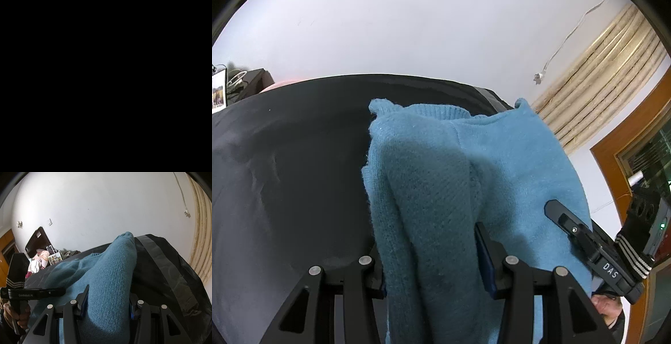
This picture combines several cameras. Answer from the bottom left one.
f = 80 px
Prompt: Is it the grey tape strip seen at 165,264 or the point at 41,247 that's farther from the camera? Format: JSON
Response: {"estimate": "point at 41,247"}

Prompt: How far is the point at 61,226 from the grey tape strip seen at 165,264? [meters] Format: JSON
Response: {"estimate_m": 1.121}

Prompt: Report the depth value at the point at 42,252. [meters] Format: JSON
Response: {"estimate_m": 1.107}

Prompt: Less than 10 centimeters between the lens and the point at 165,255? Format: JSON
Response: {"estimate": false}

